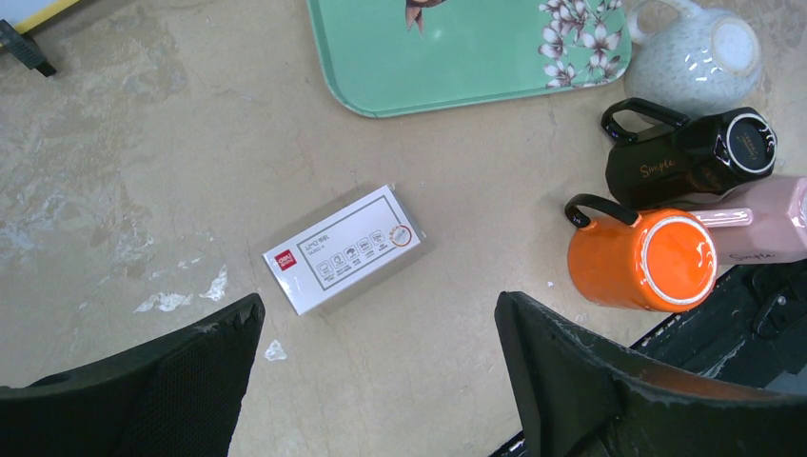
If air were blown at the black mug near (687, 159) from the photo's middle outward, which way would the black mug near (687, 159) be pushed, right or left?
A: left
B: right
B
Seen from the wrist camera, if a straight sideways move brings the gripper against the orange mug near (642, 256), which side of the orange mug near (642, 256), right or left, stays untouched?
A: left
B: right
B
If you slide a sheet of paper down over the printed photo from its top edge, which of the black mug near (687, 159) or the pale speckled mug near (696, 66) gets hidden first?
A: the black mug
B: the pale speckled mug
B
